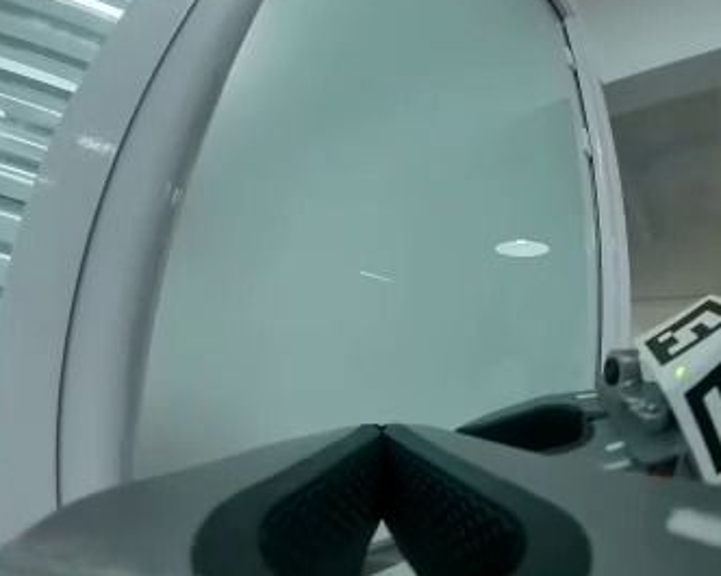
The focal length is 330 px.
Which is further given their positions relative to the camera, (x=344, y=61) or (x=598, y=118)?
(x=598, y=118)

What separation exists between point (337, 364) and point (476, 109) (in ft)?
1.257

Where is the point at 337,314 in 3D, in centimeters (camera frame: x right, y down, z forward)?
(-1.8, 2.1, 25.5)

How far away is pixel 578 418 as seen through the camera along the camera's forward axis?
19.2 cm

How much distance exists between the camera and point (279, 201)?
22.5 centimetres

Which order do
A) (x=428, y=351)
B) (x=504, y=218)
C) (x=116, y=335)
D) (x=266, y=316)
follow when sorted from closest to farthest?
1. (x=116, y=335)
2. (x=266, y=316)
3. (x=428, y=351)
4. (x=504, y=218)

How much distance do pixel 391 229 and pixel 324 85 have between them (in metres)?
0.141

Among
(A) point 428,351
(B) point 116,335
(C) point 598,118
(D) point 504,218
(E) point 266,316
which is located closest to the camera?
(B) point 116,335

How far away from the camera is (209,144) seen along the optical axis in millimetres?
192

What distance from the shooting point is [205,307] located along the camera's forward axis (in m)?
0.194

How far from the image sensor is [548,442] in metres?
0.207

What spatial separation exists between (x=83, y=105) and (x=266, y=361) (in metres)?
0.181

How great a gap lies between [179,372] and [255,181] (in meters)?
0.134

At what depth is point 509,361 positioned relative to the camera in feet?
1.388

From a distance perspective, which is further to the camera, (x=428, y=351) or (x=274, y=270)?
(x=428, y=351)

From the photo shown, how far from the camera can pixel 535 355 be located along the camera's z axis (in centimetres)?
47.6

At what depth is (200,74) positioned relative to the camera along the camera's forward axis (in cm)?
14.7

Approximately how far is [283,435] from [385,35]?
1.294 feet

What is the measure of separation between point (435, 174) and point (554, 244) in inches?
13.78

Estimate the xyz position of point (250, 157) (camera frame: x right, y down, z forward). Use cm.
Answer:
(-7.7, -9.0, 21.1)

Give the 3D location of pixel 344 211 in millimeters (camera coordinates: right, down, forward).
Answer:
(-13, -62, 261)

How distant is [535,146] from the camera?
522 millimetres

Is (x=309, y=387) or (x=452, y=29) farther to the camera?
(x=452, y=29)
